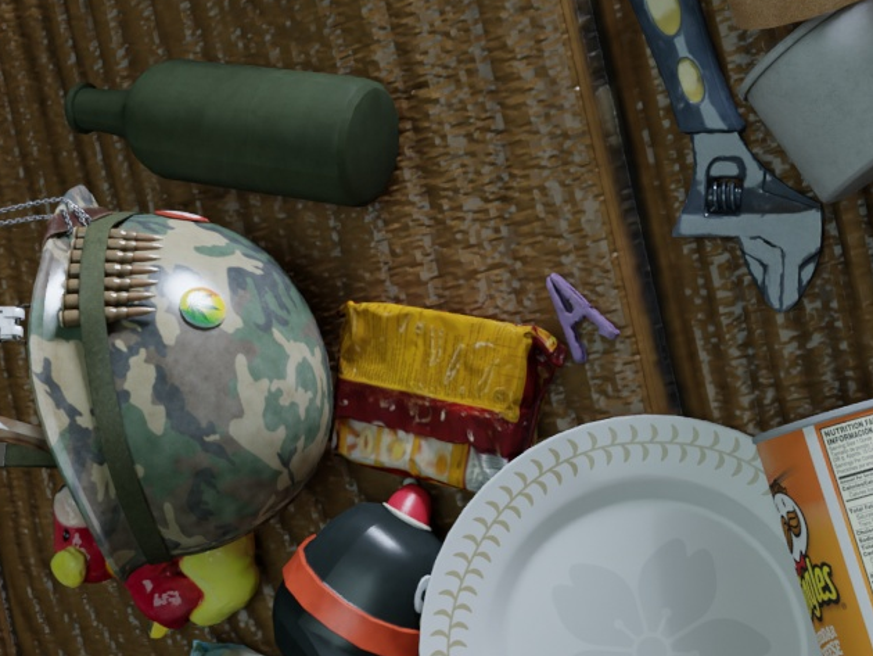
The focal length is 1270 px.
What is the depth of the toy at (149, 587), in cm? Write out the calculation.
Endpoints: (53, 540), (256, 591)
Real size ≈ 13.1 cm
Size in the image = √((256 - 53)² + (591 - 540)²) = 209 px
Depth = focal length · real size / size in the image = 1270 · 13.1 / 209 = 79.6 cm
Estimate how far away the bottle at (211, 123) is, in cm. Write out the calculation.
Endpoints: (65, 109), (398, 147)
Real size ≈ 19.5 cm
Size in the image = √((398 - 65)² + (147 - 109)²) = 335 px
Depth = focal length · real size / size in the image = 1270 · 19.5 / 335 = 73.9 cm
